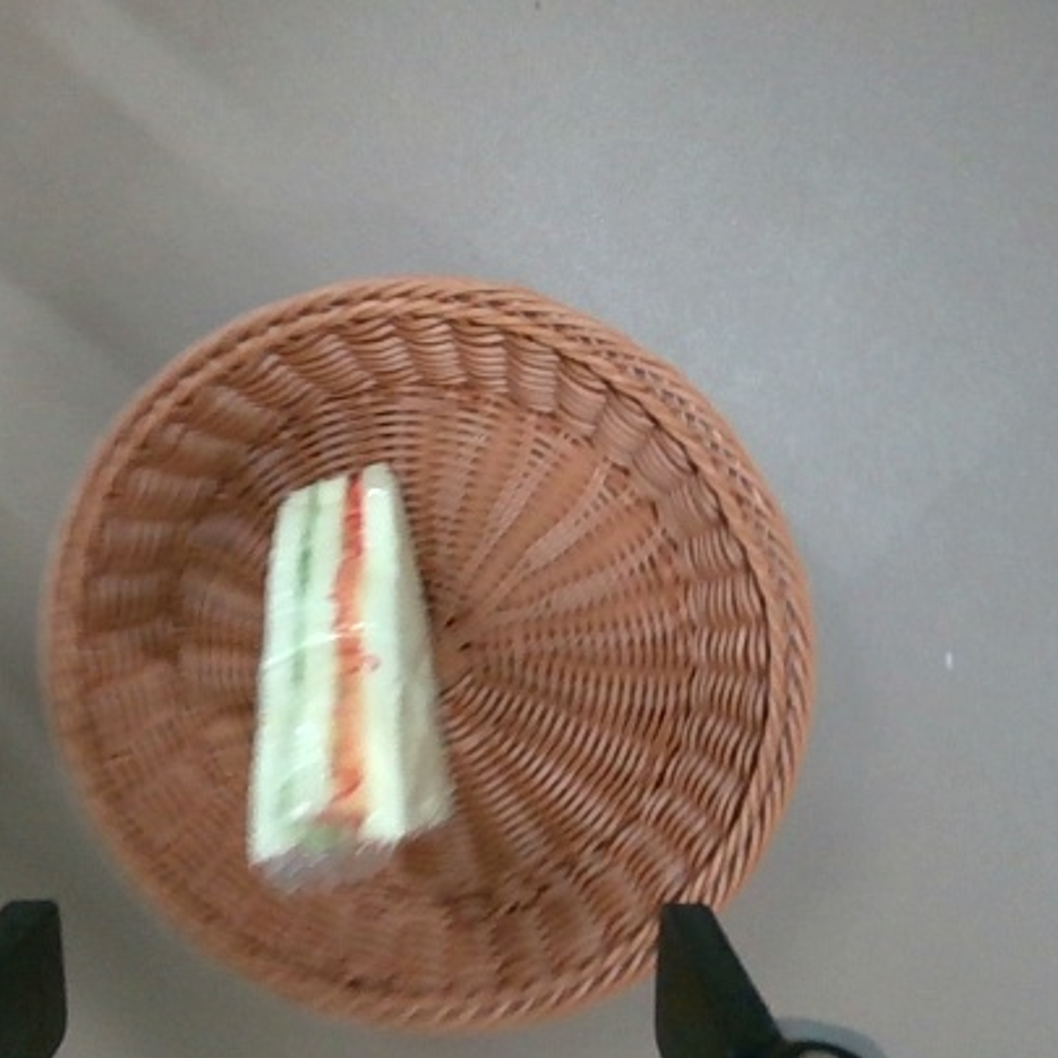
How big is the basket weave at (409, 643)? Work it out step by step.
True size ≈ 28.8 cm
Edge pixels: (85, 481), (772, 825)
Apparent size = √((772 − 85)² + (825 − 481)²) = 768 px
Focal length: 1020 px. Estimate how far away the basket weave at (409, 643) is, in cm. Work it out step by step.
Depth = focal length × true size ÷ apparent size = 1020 × 28.8 ÷ 768 = 38.2 cm
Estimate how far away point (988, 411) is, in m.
0.389
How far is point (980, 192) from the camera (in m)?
0.375
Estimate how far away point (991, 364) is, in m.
0.386
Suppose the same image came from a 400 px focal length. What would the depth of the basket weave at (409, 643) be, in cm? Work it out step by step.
Depth = focal length × true size ÷ apparent size = 400 × 28.8 ÷ 768 = 15.0 cm
